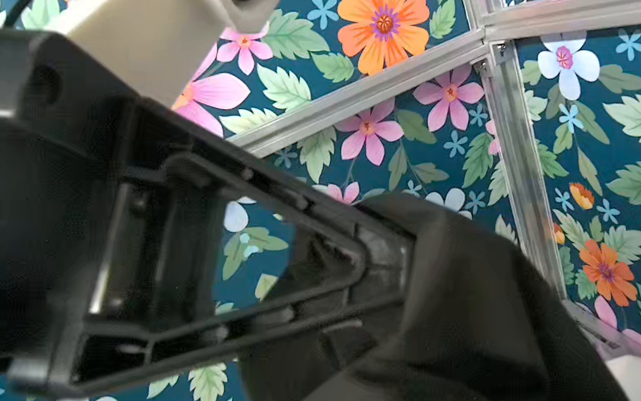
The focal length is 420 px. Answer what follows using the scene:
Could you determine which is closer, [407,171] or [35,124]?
[35,124]

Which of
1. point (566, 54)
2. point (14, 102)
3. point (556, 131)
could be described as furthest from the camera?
point (556, 131)

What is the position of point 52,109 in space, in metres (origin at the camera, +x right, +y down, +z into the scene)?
(-0.053, -0.017, 0.092)

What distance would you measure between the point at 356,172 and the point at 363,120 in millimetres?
63

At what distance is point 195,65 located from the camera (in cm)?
15.6

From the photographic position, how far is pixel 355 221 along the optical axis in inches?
4.21

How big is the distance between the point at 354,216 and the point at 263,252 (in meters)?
0.438

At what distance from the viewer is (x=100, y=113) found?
10.2 centimetres

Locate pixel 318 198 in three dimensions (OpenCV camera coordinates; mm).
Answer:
(0, -1, 109)

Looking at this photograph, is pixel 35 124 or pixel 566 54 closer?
pixel 35 124

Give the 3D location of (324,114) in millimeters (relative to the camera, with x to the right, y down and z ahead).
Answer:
(9, -95, 494)

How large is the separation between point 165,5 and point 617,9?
1.209ft

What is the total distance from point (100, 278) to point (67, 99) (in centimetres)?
3.7

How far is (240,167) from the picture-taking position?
11.3 cm

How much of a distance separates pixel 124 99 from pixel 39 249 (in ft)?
0.118

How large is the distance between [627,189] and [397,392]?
1.496 feet

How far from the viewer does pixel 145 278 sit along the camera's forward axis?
109 mm

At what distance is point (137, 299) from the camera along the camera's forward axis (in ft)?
0.350

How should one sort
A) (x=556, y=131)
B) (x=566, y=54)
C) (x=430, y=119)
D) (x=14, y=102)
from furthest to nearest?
(x=430, y=119) > (x=556, y=131) > (x=566, y=54) > (x=14, y=102)

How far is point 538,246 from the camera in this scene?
0.585m

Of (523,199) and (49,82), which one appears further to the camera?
(523,199)

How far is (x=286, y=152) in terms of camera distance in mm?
514

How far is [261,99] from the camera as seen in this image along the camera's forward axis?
1.613ft
